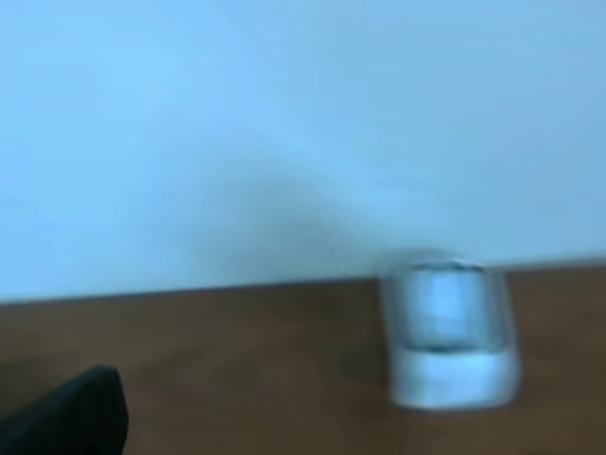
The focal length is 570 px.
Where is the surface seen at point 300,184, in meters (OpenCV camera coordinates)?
(-0.001, -0.040, 0.527)

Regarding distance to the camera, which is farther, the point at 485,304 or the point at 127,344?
the point at 127,344

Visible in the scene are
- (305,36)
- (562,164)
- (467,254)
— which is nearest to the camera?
(305,36)

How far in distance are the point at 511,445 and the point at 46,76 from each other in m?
0.502

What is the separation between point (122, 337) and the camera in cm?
61.4

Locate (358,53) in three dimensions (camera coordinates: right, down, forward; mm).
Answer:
(43, -132, 428)

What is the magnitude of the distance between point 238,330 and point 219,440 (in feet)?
0.371

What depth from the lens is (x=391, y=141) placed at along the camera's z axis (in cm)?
48.7

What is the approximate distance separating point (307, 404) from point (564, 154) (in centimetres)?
33.4

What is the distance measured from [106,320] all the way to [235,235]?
0.562ft

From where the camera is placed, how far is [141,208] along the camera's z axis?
0.554 meters

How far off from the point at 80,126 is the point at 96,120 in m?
0.015

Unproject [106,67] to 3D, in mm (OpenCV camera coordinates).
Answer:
(-147, -121, 446)

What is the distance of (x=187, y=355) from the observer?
0.598m

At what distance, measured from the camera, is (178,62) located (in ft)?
1.446

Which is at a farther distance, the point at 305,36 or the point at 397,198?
the point at 397,198

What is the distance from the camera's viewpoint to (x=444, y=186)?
0.523 m

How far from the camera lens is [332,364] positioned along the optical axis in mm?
581

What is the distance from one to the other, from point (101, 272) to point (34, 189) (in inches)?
4.73

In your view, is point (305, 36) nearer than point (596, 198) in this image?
Yes

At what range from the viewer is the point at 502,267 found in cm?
61.4

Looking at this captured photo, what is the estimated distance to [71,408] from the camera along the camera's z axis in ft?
0.269

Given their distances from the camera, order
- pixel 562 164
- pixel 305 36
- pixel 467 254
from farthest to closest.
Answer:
pixel 467 254
pixel 562 164
pixel 305 36
